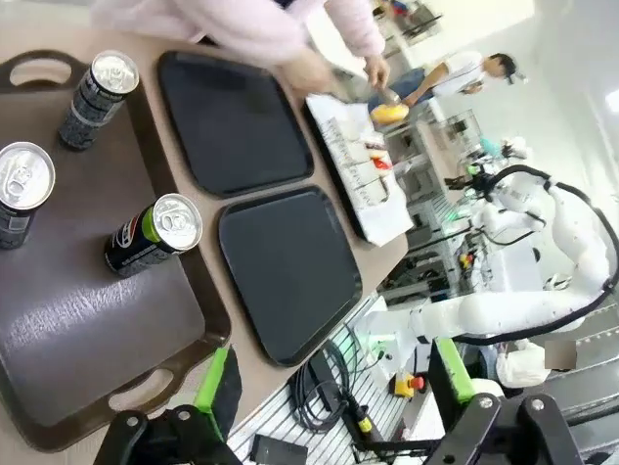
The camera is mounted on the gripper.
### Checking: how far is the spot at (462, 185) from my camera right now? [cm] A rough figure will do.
The depth is 105 centimeters.

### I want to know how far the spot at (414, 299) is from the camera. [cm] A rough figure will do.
Estimated at 252 centimeters.

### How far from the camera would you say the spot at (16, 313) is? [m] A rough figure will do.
I'd estimate 0.24 meters.

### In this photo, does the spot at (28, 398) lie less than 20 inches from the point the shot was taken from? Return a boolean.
True

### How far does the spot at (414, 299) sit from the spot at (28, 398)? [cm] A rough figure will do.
Roughly 255 centimeters in a straight line.

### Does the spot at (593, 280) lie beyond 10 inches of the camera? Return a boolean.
True

